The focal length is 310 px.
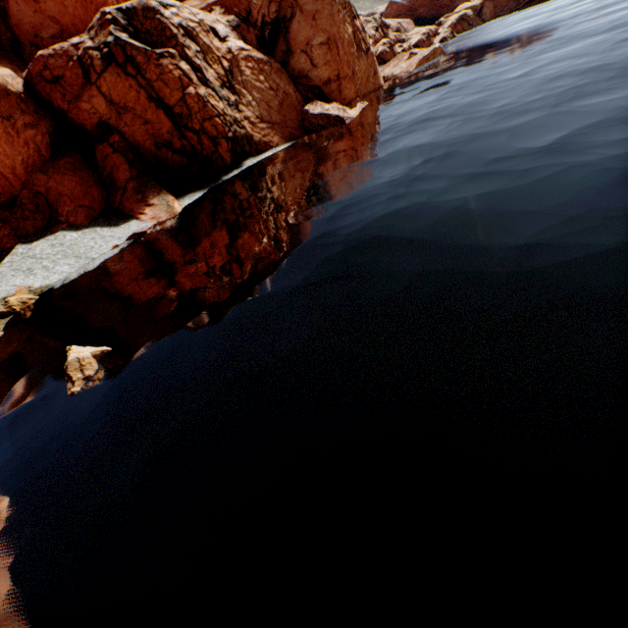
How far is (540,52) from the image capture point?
1357 inches

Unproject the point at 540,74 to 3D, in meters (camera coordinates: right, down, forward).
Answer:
(19.92, -21.13, 27.66)

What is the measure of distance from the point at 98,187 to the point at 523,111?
36149mm

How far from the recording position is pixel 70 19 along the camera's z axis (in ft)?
103

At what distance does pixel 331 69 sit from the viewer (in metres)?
41.8

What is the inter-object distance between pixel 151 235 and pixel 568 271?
1062 inches

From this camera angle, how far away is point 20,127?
28.2 meters

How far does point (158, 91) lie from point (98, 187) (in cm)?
1088

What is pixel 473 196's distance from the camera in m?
14.8

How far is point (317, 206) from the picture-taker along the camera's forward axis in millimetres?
19641

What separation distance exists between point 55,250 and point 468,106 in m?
37.0

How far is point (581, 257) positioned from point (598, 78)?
74.8ft

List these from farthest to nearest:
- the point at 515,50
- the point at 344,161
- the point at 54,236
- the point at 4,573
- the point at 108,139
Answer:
the point at 515,50 > the point at 108,139 > the point at 54,236 > the point at 344,161 > the point at 4,573

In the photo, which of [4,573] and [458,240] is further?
[458,240]

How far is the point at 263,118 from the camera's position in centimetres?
3688

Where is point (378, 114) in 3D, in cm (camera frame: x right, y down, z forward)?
(718, -2232, 3509)

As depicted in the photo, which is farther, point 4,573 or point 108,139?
point 108,139

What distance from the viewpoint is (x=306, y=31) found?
39.8m

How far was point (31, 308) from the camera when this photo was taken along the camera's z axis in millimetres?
21109

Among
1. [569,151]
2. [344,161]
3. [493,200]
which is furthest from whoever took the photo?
[344,161]

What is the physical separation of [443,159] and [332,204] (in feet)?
24.5

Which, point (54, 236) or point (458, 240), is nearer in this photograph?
point (458, 240)

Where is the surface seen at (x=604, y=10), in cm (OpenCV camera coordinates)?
(3941, -4114, 4253)
